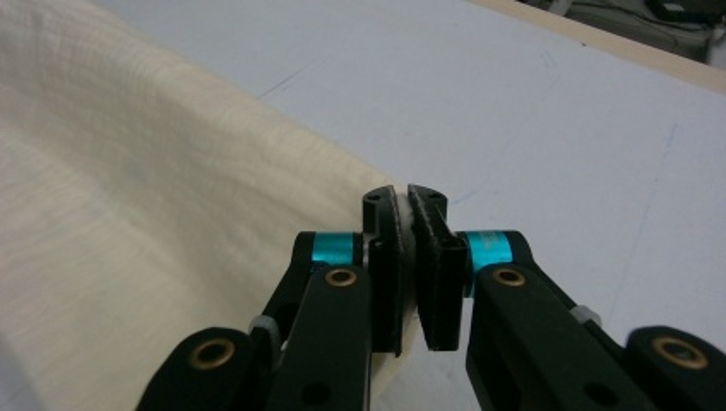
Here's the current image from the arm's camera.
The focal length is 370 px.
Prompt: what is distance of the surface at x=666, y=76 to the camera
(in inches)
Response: 9.7 inches

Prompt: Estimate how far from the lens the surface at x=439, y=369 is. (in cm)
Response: 13.4 centimeters

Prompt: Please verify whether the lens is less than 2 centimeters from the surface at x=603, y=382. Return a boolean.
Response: False

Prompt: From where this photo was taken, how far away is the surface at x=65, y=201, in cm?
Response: 17.2 centimeters

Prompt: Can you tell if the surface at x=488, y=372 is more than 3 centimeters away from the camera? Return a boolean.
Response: True

